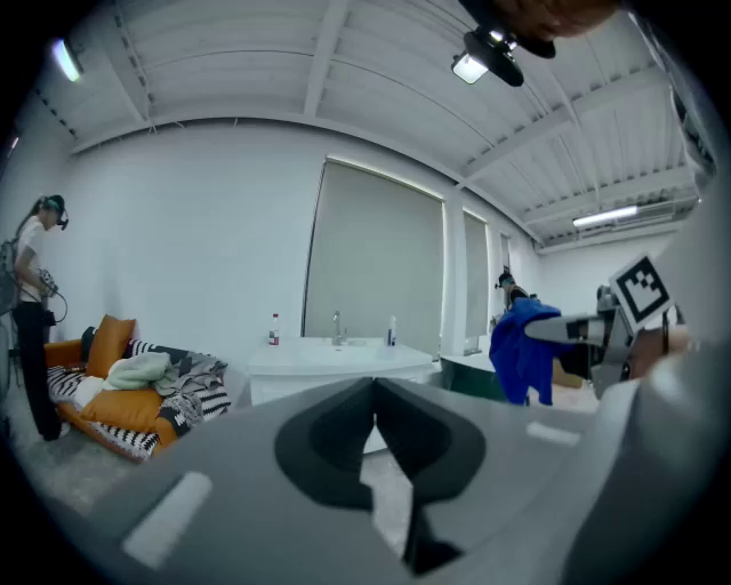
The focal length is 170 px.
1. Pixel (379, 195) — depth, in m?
1.685 m
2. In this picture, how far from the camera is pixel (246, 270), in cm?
106.3 cm
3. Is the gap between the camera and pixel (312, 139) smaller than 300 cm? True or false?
true
